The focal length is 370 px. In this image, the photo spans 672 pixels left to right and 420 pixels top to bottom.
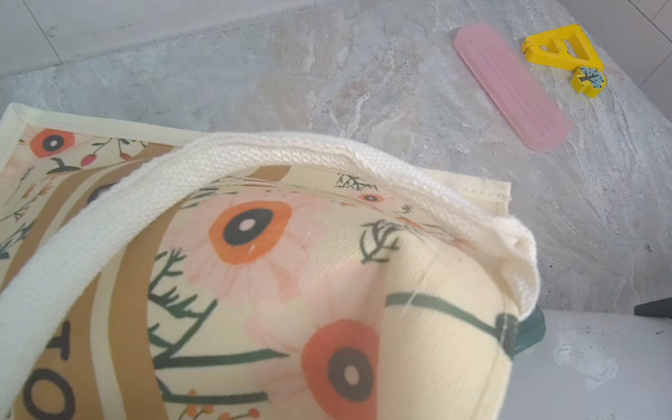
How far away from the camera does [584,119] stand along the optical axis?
521 mm

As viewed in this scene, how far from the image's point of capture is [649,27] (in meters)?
0.583

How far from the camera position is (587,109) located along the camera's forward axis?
20.96 inches

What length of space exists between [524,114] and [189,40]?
17.04 inches

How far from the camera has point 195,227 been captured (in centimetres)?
14.2

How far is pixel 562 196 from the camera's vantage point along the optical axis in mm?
447

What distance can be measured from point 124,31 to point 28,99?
0.400 ft

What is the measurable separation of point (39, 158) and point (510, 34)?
0.626 m

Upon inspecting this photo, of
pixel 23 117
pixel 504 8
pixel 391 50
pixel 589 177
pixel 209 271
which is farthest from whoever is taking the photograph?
pixel 504 8

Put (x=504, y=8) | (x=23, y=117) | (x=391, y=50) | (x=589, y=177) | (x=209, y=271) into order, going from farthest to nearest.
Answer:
(x=504, y=8)
(x=391, y=50)
(x=589, y=177)
(x=23, y=117)
(x=209, y=271)

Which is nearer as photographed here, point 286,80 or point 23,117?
point 23,117

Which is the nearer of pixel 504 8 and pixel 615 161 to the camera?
pixel 615 161

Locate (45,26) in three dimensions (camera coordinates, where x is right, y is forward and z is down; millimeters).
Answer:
(-294, 462, -174)

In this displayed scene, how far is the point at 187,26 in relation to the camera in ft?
1.712

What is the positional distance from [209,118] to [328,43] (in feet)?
0.624

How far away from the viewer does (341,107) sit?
18.90 inches

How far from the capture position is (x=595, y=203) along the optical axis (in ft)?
1.467

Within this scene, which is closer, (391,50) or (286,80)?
(286,80)

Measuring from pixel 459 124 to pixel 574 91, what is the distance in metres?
0.227

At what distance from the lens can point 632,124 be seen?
0.528 m

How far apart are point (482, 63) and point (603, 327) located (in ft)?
1.415

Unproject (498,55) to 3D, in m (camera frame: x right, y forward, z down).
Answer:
(0.246, 0.552, -0.215)

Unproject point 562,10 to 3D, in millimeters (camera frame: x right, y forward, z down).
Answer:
(408, 650, -333)
